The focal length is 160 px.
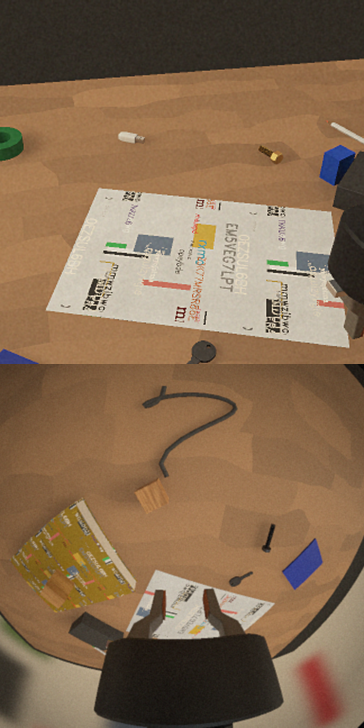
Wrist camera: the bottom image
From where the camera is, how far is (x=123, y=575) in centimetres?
21.6

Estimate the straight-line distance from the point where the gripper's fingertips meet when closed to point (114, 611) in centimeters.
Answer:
22.8

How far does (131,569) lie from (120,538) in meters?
0.06

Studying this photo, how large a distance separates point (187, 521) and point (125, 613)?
0.22m

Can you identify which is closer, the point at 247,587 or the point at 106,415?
the point at 106,415

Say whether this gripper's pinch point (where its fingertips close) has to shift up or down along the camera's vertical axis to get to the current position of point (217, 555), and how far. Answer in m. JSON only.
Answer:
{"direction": "up", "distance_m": 0.027}

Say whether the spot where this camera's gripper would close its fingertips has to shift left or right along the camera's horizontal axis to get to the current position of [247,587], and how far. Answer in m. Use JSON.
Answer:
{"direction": "right", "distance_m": 0.123}

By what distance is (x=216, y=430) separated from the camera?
14.8cm

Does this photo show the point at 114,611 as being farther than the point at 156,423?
Yes

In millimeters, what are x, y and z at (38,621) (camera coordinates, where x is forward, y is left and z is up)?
(318, 452, -241)

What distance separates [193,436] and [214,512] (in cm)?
9.9

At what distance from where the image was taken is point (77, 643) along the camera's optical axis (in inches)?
14.77

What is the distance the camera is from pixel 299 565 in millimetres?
264

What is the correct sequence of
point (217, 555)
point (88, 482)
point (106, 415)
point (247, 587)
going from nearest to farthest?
1. point (106, 415)
2. point (88, 482)
3. point (217, 555)
4. point (247, 587)

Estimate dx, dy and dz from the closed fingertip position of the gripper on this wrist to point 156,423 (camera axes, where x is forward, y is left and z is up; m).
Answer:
(0.010, 0.029, 0.177)

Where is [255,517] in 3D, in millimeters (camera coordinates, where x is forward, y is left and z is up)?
(208, -105, 41)

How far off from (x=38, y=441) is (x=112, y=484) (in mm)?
139

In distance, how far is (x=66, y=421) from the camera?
4.61 inches

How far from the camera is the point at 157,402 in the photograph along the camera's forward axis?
123 millimetres

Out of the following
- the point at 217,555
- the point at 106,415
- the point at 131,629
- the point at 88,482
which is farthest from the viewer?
the point at 217,555

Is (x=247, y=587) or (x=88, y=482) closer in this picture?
(x=88, y=482)

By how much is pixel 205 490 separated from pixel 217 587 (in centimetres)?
16.7

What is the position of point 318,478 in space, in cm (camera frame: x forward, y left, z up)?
(18.0, -22.6, 11.0)

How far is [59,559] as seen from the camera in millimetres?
188

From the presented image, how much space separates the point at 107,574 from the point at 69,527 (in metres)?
0.09

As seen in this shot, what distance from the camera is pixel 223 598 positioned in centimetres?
28.8

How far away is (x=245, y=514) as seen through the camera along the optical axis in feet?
0.67
